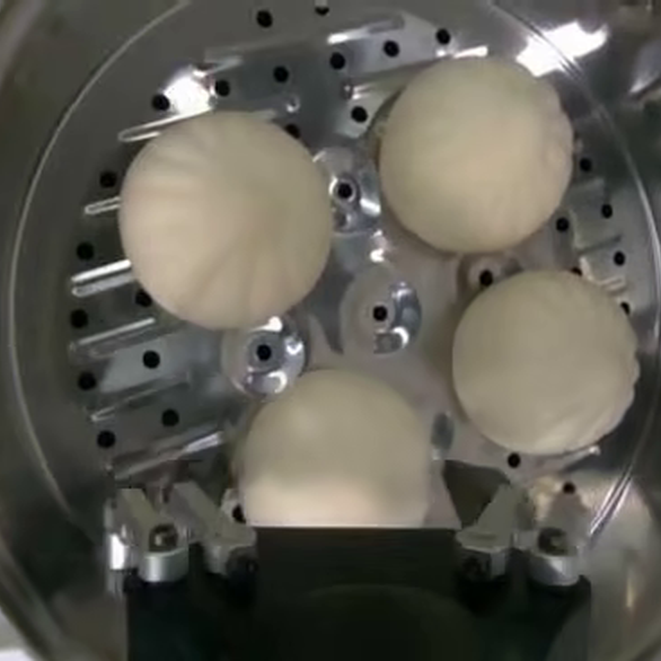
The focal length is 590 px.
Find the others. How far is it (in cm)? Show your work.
Pixel: (225, 216)
Edge pixels: (185, 121), (265, 319)
Span in the image = √((265 - 185)² + (319 - 121)²) = 214 px
True span ≈ 6.9 cm
Depth = focal length × true span / span in the image = 590 × 6.9 / 214 = 19.0 cm
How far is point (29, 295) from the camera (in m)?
0.205
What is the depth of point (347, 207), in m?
0.238
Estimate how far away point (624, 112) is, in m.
0.249
